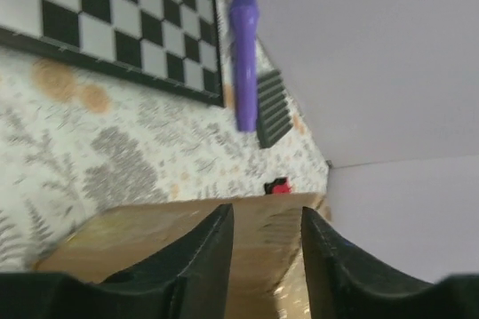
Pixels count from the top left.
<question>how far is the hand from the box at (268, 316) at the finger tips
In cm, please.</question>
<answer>5.4 cm.</answer>
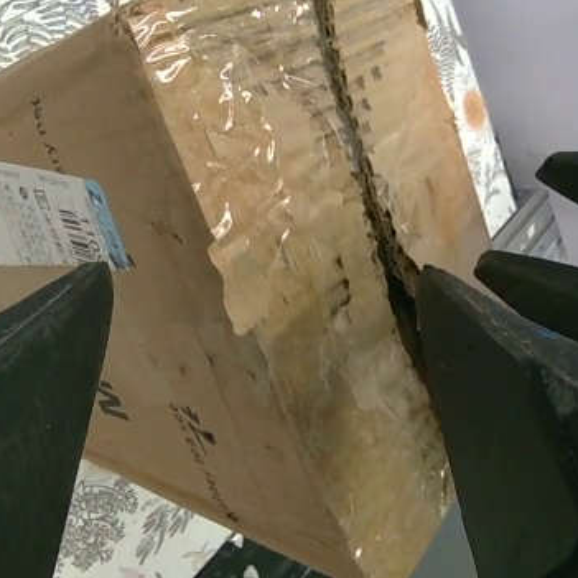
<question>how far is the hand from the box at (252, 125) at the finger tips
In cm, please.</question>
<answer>3.6 cm.</answer>
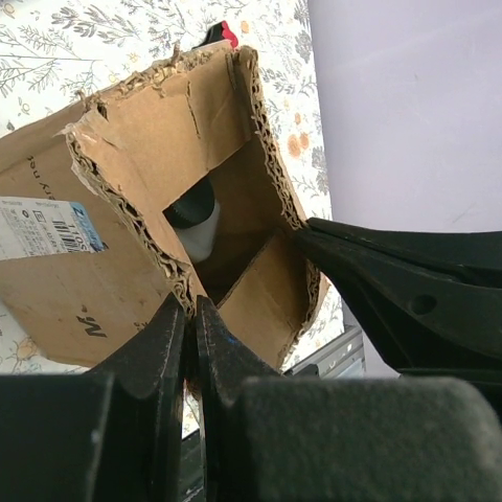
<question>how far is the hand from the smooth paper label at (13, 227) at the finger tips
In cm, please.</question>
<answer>12.4 cm.</answer>
